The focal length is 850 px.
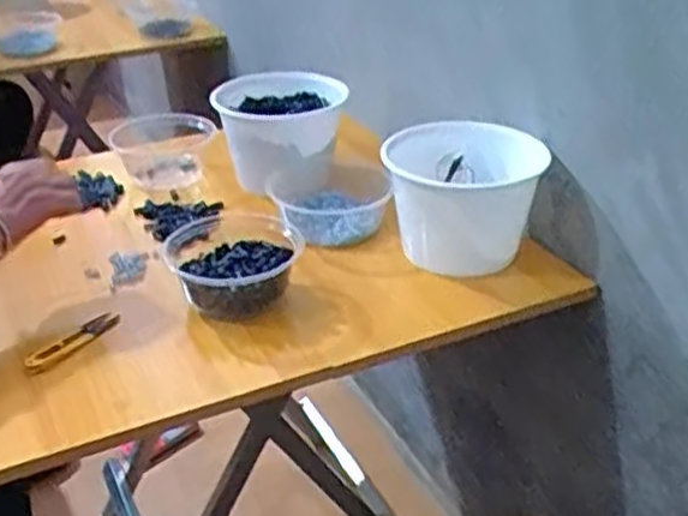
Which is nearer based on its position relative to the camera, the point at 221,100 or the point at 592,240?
the point at 592,240

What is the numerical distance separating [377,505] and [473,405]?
0.673 feet

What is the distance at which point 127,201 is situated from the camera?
1159 millimetres

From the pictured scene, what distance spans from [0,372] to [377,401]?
2.094 ft

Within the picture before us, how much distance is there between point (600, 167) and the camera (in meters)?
0.843

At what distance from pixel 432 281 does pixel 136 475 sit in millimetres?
668

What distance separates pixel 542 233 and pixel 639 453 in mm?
251

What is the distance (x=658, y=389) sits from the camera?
0.840 meters

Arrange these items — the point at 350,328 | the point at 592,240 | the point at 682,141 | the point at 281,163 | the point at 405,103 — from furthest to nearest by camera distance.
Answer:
the point at 405,103, the point at 281,163, the point at 592,240, the point at 350,328, the point at 682,141

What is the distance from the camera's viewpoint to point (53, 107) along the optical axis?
7.088 feet

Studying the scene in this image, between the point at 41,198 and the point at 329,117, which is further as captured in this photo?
the point at 329,117

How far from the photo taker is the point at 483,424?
4.048 feet

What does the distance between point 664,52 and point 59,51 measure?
1.244 metres

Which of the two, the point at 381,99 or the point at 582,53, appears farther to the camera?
the point at 381,99

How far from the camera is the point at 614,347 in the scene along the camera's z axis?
910mm

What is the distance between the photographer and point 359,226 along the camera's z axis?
38.77 inches

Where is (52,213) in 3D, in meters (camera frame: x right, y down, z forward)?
(-0.341, -0.053, 0.985)

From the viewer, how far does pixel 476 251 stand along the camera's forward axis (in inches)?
35.10

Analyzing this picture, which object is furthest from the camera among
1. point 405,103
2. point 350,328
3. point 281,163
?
point 405,103

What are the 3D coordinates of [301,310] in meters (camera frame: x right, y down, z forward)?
(-0.044, 0.054, 0.883)

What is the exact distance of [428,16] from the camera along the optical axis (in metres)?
1.162

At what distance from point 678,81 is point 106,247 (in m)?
0.750

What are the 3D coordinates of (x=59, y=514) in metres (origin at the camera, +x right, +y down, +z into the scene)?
(-0.434, 0.392, 1.288)
